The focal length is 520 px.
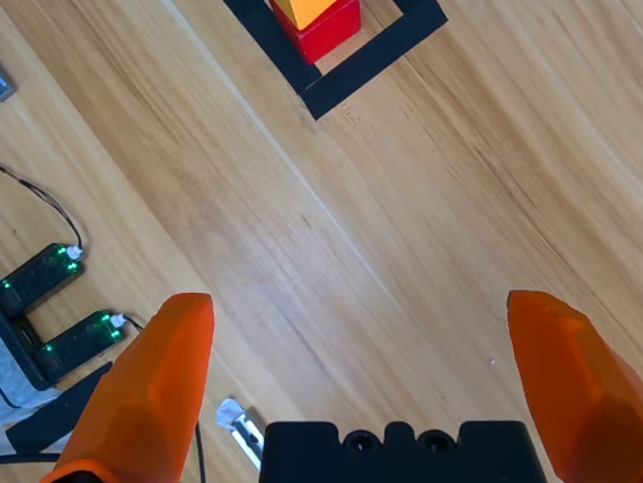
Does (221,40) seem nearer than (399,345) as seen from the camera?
No

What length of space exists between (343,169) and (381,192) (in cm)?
2.8

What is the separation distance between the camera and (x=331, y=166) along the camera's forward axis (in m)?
0.328

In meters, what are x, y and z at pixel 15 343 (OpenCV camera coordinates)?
(-0.193, 0.064, 0.324)

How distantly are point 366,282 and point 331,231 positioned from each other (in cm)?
3.9

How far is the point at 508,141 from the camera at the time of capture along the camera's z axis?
0.317 meters

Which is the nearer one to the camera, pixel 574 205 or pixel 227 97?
pixel 574 205

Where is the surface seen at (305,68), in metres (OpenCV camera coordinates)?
(-0.010, -0.108, 0.332)

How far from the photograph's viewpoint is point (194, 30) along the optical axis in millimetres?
341

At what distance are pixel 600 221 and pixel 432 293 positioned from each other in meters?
0.111

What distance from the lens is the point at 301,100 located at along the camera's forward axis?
1.088ft

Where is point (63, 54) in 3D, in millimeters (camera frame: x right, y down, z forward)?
(-168, -121, 349)

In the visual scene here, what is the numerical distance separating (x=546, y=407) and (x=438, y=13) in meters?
0.275

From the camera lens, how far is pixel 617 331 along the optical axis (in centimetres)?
30.4

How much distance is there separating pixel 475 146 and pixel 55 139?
27.0 cm

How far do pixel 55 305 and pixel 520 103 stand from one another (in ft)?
1.063

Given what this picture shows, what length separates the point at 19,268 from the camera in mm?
332

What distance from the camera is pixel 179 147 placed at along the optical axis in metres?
0.338

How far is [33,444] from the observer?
13.27 inches

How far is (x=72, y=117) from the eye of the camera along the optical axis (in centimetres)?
34.6
